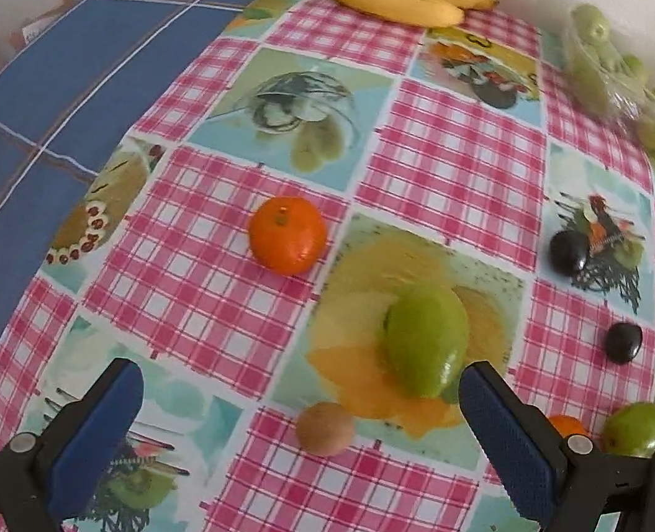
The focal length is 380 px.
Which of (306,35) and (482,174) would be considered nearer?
(482,174)

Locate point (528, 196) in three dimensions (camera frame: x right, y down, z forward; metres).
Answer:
(0.139, -0.046, 0.235)

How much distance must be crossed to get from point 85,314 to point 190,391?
3.20 inches

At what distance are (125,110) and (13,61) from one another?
25.8cm

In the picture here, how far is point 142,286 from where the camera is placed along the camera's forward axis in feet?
0.657

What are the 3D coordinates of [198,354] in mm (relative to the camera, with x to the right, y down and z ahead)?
(-67, 47, 187)

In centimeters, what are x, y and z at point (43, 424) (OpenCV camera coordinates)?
(-16.2, 9.6, 16.2)

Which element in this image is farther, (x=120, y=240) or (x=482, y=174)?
(x=482, y=174)

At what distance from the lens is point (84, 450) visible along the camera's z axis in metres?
0.066

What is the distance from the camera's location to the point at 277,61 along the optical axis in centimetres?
27.5

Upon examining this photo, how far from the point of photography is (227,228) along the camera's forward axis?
0.217 meters

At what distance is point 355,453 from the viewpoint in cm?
17.2

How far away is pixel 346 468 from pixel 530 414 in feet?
0.381

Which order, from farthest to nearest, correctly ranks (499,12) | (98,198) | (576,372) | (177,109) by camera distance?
1. (499,12)
2. (177,109)
3. (98,198)
4. (576,372)

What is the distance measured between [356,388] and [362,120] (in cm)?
17.6

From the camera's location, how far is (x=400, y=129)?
251 millimetres

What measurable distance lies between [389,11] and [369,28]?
0.027 meters

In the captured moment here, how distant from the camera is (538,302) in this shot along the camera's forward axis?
0.207m

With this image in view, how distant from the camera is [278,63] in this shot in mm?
273

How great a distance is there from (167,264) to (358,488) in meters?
0.160

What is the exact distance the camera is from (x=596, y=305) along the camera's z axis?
207 mm

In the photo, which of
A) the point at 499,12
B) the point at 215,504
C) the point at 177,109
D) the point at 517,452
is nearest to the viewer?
the point at 517,452

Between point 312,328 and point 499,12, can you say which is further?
point 499,12
